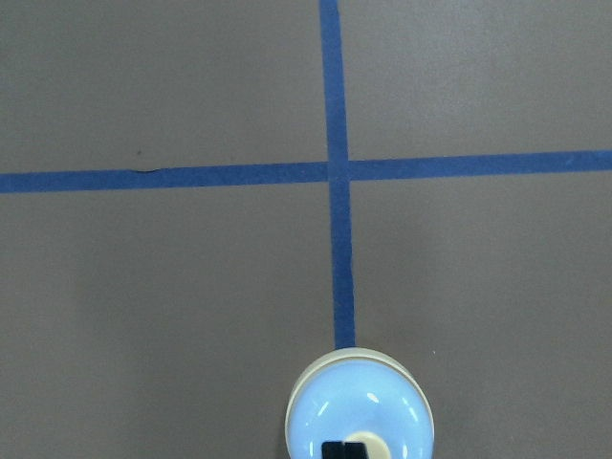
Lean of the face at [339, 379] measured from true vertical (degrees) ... 49°
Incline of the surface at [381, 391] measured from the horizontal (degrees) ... 35°
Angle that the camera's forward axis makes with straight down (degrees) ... 5°
